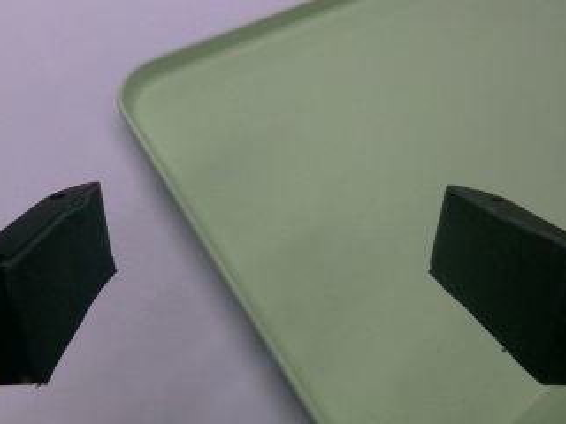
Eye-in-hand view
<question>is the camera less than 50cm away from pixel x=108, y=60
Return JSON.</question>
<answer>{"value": true}</answer>
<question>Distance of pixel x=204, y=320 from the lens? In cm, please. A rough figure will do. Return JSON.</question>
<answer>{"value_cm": 17}</answer>
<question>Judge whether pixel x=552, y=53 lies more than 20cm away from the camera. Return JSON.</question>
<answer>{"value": true}</answer>
